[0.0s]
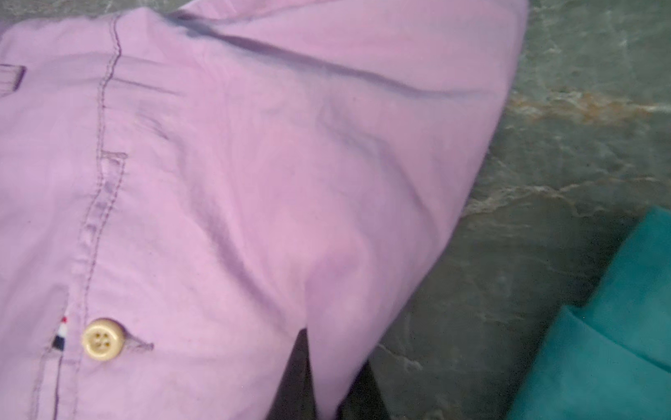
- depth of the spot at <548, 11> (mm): 105
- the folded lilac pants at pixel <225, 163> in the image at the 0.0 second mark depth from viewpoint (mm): 109
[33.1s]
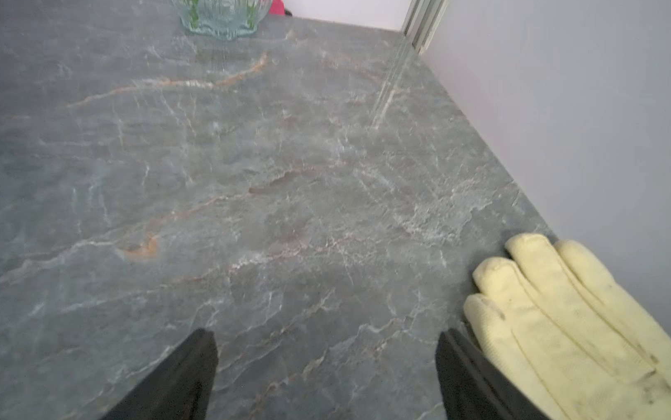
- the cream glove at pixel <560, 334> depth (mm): 186
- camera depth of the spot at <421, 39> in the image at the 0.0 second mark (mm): 107
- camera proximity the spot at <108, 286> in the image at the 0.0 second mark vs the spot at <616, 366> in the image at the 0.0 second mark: spot at <616, 366> in the image at the 0.0 second mark
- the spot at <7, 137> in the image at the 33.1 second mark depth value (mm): 168
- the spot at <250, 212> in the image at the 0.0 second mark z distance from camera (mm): 106
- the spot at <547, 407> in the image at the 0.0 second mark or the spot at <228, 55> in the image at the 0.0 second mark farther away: spot at <228, 55> in the image at the 0.0 second mark
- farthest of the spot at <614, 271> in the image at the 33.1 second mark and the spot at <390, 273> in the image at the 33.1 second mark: spot at <614, 271> in the image at the 33.1 second mark
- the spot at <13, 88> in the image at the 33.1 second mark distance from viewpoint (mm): 190
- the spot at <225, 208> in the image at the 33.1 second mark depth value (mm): 185
